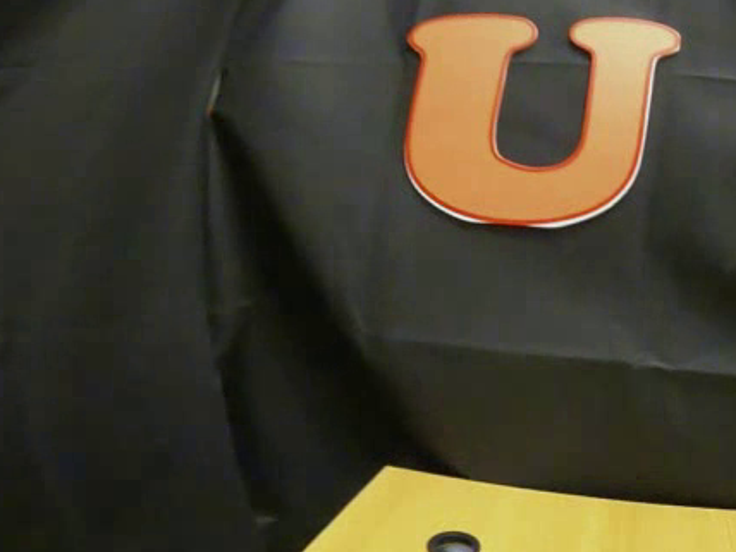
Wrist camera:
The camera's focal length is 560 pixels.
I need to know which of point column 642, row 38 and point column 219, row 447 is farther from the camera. Point column 219, row 447.
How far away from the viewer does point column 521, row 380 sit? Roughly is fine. ~0.57 metres.
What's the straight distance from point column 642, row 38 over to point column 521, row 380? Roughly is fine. ~0.46 metres.
